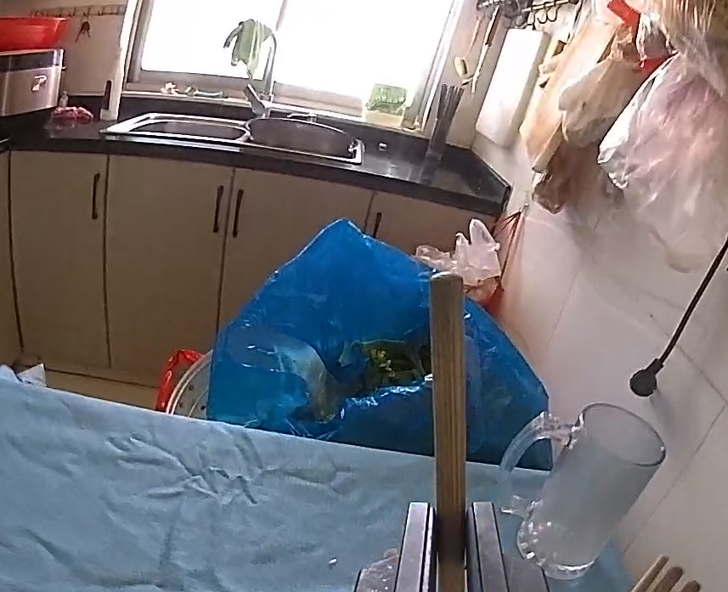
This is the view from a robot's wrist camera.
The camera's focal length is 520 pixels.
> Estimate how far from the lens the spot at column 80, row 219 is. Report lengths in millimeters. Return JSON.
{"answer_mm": 1340}
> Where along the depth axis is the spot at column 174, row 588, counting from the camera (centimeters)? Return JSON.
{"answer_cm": 32.6}
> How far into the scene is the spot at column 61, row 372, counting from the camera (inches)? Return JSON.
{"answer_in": 60.8}
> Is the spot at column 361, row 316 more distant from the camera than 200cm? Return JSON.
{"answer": false}
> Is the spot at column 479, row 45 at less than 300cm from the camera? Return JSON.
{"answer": true}
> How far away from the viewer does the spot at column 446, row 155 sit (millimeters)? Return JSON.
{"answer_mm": 1763}
